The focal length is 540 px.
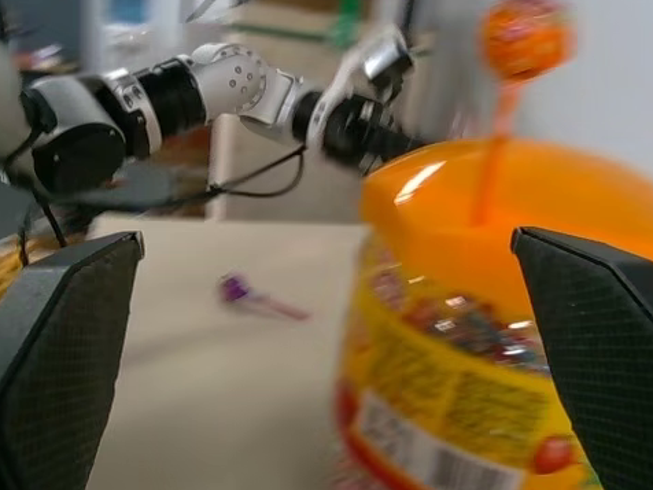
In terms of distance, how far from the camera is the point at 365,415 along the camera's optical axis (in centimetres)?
22.5

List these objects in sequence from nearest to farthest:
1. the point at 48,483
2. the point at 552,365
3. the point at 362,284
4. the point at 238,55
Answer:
the point at 48,483 → the point at 552,365 → the point at 362,284 → the point at 238,55

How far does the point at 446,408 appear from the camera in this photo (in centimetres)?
19.7

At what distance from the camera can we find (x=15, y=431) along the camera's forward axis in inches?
2.32

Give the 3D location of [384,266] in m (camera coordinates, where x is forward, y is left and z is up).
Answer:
(0.216, -0.023, -0.009)

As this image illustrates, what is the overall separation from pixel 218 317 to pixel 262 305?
0.048 metres

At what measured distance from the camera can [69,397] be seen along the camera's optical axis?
0.070 m

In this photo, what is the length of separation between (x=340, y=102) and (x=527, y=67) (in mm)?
306

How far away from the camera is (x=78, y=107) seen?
352mm

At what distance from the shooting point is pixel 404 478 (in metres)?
0.216

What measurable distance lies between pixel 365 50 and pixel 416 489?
0.374m

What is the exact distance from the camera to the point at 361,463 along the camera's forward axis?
0.234 metres

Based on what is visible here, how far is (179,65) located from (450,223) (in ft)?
1.002

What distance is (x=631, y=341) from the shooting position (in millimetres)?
71

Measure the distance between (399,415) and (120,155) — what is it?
0.899 feet

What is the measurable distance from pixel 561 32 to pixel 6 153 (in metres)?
0.321

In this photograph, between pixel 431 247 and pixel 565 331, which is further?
pixel 431 247

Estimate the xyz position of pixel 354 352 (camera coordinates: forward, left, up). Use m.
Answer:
(0.235, -0.012, -0.046)

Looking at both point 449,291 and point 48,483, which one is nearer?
point 48,483

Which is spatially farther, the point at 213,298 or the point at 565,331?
the point at 213,298

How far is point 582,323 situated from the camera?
0.083 meters

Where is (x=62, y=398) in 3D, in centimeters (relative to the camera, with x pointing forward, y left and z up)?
(6.8, 3.4, -2.0)

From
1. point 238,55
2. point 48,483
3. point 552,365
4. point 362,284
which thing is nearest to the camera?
point 48,483
